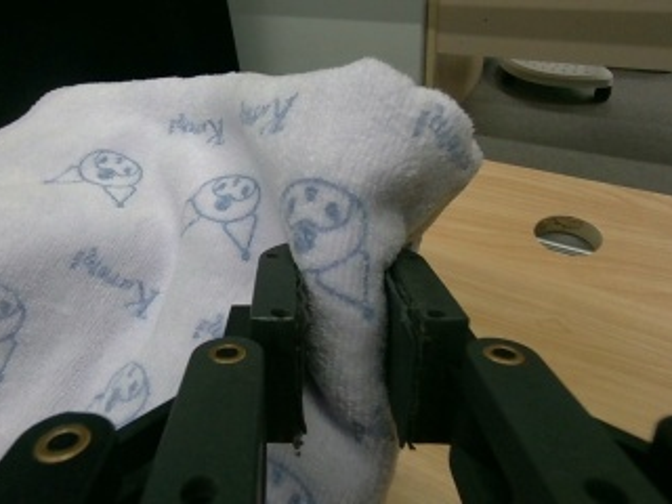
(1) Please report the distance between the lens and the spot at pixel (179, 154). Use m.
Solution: Around 0.135 m
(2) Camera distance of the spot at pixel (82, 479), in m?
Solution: Around 0.049 m
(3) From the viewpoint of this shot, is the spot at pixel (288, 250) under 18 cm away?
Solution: Yes
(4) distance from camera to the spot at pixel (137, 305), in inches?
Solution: Around 4.1 in
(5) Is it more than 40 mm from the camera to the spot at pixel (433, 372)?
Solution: Yes
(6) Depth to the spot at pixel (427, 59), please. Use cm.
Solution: Around 138.9 cm
